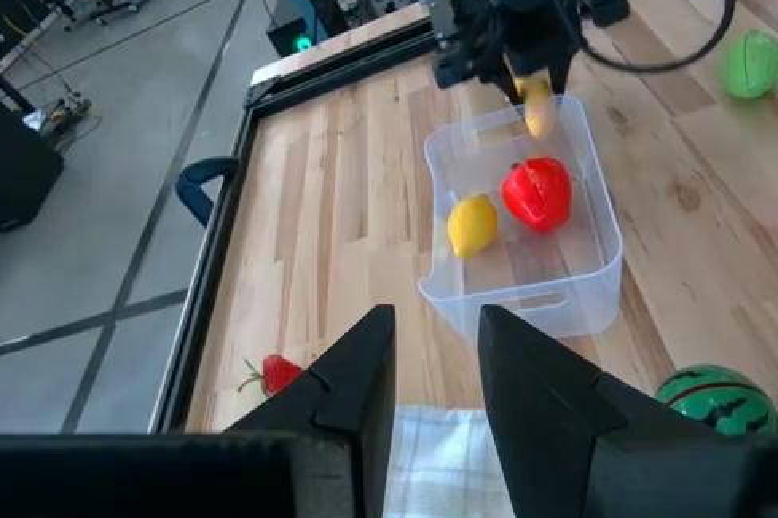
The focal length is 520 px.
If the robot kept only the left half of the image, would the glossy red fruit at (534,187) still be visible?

no

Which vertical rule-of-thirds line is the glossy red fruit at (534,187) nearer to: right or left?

right

